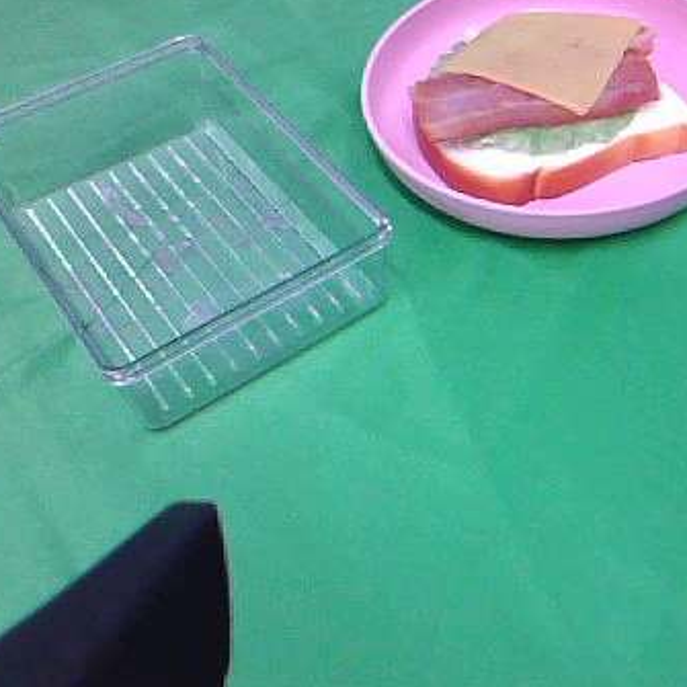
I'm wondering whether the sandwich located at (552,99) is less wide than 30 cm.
Yep
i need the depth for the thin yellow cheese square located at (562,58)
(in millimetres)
About 541 mm from the camera.
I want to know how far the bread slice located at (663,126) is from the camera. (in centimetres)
Estimated at 52 cm.
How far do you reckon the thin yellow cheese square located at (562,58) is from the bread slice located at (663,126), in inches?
I get 3 in.
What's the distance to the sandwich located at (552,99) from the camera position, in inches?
Maybe 20 in.
